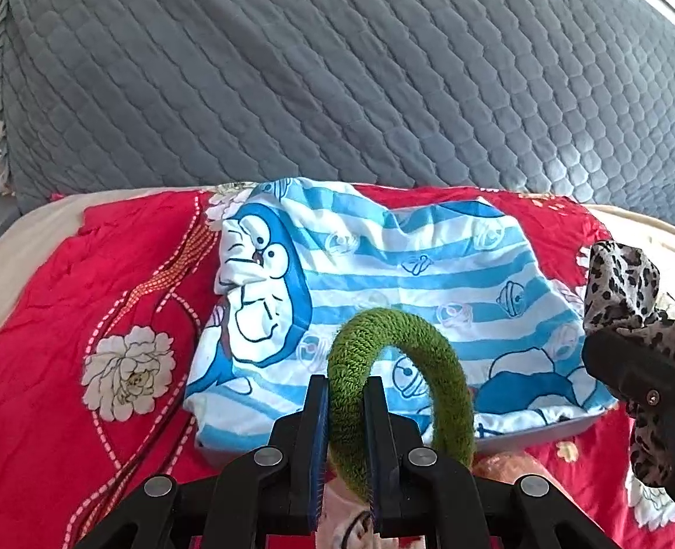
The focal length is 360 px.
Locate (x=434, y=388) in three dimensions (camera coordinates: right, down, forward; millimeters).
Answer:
(40, 46, 138)

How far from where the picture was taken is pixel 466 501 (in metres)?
0.059

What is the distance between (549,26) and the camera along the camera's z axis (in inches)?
18.21

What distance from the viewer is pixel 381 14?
455 millimetres

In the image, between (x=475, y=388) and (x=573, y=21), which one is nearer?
(x=475, y=388)

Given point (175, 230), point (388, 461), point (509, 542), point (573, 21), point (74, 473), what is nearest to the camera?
point (509, 542)

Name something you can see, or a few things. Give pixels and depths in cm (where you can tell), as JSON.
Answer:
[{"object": "blue-striped cartoon cloth", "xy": [390, 267], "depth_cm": 36.9}, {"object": "grey quilted headboard", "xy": [355, 68], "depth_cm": 49.9}, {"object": "grey tray", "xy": [536, 433], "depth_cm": 20.5}, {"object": "green knitted ring", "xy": [416, 360]}, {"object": "red flowered cover", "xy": [34, 360]}, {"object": "scrunchie", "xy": [623, 290], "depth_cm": 11.1}]

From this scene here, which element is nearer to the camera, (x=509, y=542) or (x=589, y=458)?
(x=509, y=542)

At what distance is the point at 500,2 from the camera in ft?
1.451

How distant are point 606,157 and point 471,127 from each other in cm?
35.8

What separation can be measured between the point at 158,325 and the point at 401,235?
0.245 m

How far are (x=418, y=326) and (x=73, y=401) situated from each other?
0.273 metres

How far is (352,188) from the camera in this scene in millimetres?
354

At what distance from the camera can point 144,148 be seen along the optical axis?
512 millimetres

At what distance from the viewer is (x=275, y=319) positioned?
0.315 metres

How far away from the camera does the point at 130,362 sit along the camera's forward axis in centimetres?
25.8

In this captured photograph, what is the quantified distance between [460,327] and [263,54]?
0.471 metres

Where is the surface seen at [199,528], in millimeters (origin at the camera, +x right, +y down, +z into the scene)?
(-32, 56, 62)
